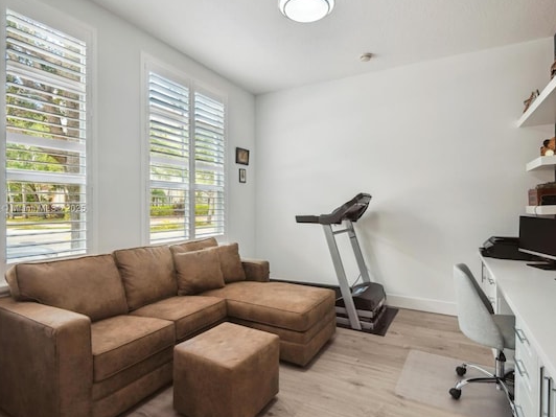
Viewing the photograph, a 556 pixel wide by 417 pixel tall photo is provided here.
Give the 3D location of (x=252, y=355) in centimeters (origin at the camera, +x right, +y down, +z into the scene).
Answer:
(-15, 89, 184)

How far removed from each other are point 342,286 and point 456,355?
3.76ft

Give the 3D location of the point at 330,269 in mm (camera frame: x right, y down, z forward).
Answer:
(757, 863, 4322)

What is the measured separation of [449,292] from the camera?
140 inches

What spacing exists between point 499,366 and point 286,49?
3.49m

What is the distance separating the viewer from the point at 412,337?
299cm

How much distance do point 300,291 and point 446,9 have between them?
286 centimetres

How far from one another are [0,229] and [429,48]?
4.24 metres

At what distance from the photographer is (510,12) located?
2667mm

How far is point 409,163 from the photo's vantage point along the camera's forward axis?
3.77 m

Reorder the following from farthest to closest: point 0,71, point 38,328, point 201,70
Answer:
point 201,70 > point 0,71 > point 38,328

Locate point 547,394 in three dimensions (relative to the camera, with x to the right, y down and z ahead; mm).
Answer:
(1020, 704, 1125)

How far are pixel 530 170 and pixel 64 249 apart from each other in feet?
14.7

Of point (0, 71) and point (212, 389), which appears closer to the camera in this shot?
point (212, 389)

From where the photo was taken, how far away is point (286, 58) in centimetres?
364

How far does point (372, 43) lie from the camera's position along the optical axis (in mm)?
3258

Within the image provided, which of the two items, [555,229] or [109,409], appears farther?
[555,229]

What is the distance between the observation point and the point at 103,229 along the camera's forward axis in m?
2.81

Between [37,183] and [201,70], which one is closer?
[37,183]

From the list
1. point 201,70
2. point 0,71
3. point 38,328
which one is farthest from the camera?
point 201,70

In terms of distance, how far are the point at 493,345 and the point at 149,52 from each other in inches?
153

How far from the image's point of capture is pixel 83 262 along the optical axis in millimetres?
2359

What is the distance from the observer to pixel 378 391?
2127mm
